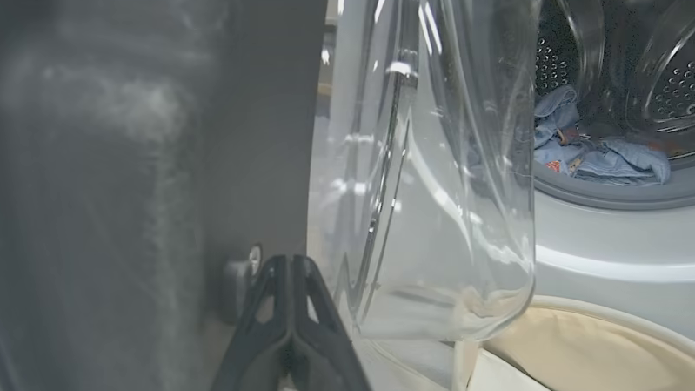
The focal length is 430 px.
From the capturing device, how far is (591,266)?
1.781ft

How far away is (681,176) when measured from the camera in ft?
1.557

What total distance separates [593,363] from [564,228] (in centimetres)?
18.1

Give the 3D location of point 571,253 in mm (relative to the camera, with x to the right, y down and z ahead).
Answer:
(282, 75, 557)

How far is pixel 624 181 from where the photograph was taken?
1.687 ft

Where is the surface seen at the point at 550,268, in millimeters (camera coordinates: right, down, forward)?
(259, 95, 562)

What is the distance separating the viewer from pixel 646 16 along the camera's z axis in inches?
29.79

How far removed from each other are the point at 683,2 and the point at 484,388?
2.196ft

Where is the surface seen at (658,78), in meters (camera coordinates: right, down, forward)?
(0.523, -0.194, 0.782)

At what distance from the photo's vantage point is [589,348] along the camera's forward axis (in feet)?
1.799

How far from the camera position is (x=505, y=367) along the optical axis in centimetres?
57.5

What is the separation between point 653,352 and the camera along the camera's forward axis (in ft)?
1.698

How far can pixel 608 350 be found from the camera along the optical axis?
539 mm

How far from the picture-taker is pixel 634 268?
523 mm
